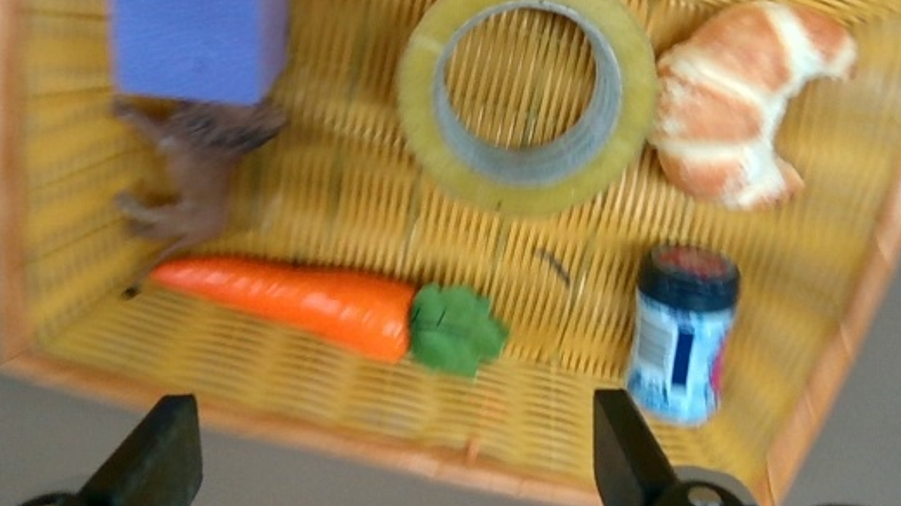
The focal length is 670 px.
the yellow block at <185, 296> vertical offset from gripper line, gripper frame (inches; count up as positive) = Not in view
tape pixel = <421, 92>
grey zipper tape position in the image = Grey zipper tape not visible
